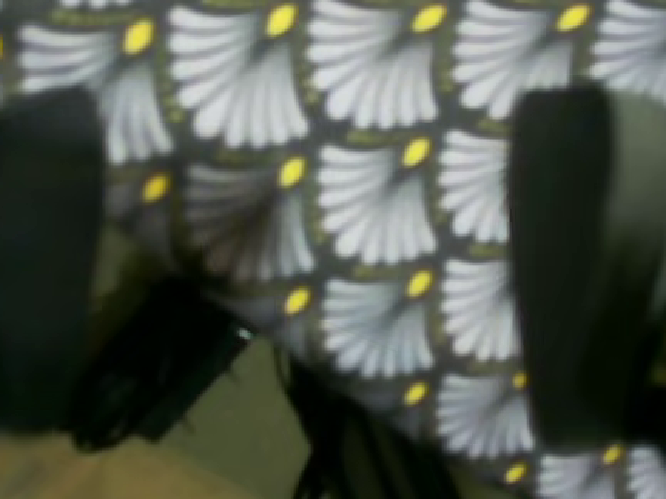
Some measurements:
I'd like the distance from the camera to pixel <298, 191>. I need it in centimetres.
16.7 cm
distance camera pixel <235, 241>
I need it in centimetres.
16.9 cm
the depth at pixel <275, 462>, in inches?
45.7 in
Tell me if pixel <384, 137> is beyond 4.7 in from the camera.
yes
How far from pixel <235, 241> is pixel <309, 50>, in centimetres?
4.1 cm
